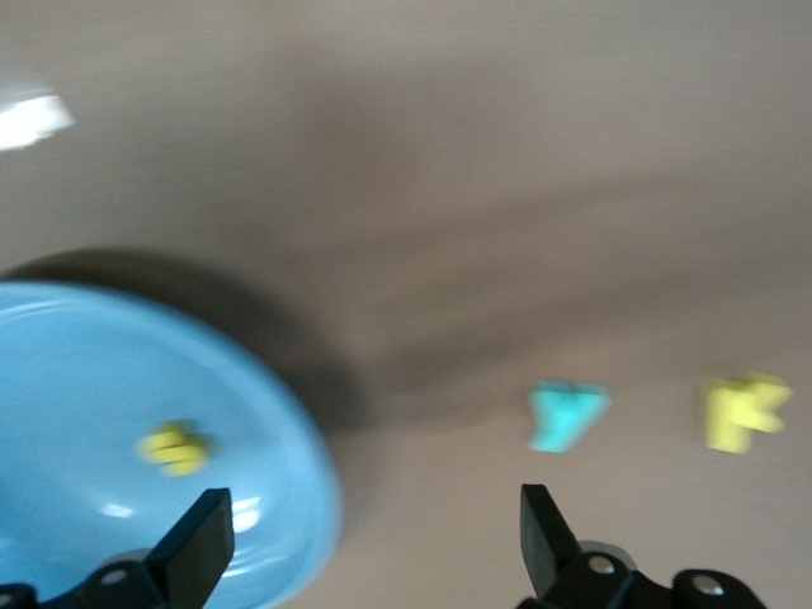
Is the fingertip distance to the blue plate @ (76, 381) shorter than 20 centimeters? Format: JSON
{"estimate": true}
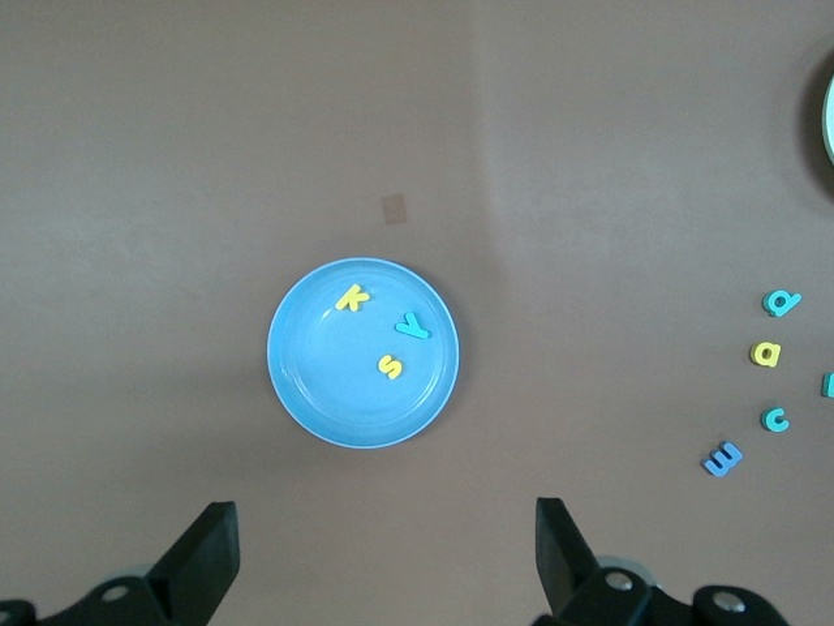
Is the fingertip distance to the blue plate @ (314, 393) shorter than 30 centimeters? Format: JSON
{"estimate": false}
